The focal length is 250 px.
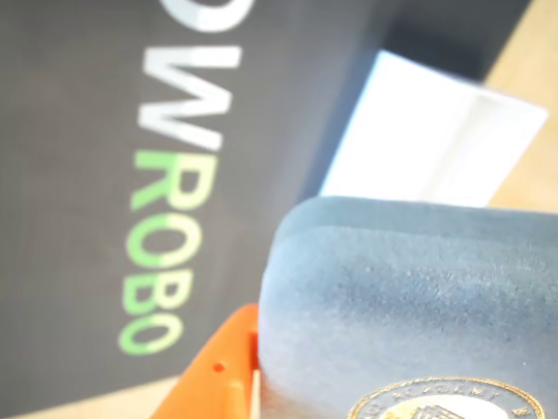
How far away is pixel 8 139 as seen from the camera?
0.669 ft

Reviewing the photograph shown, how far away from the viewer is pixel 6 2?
0.170 m

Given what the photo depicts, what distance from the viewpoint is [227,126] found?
0.820 feet

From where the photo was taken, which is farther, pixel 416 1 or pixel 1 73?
pixel 416 1

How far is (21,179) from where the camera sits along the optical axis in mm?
218

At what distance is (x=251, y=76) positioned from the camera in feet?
0.780

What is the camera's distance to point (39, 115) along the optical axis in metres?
0.204

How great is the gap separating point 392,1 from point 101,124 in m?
0.304

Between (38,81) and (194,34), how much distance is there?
0.132 metres

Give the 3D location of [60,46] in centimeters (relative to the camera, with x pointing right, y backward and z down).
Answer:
(-17.3, -19.1, -12.9)

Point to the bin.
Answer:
(429, 129)

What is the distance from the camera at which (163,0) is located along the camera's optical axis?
199 mm

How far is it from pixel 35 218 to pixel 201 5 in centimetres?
24.9

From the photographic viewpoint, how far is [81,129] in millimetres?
217

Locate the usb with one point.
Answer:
[429,316]

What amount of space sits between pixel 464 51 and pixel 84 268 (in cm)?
48.9

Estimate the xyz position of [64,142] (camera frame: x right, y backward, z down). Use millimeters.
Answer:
(-191, -217, -60)
